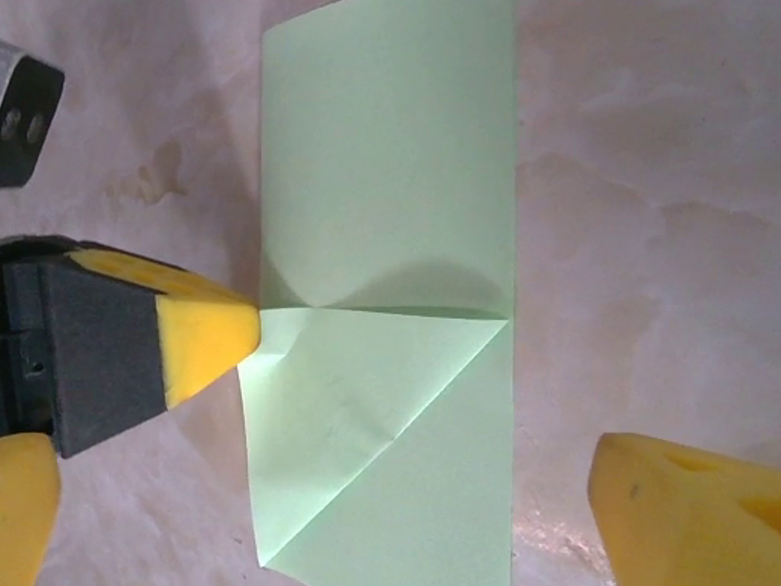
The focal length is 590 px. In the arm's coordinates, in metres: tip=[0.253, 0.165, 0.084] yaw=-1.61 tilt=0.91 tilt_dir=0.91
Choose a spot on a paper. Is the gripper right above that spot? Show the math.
Paper: at (376, 380)
Going straight down, the gripper lands at: (542, 390)
Error right in the picture: about -0.054 m
Error up in the picture: about -0.005 m
Picture right, in the arm's axes = (cos(yaw), sin(yaw)) = (cos(-1.61), sin(-1.61)) = (-0.039, -0.999)
Picture up, in the arm's axes = (-sin(yaw), cos(yaw)) = (0.999, -0.039)
Move = error right * picture right + error up * picture up = -0.054 * (-0.039, -0.999) + (-0.005) * (0.999, -0.039) = (-0.003, 0.054) m
Goal = tip + move = (0.253, 0.165) + (-0.003, 0.054) = (0.250, 0.219) m
Distance to move = sqrt((-0.003)^2 + 0.054^2) = 0.054 m
Lined up (within 0.02 m)? 0.054 >= 0.02, so no
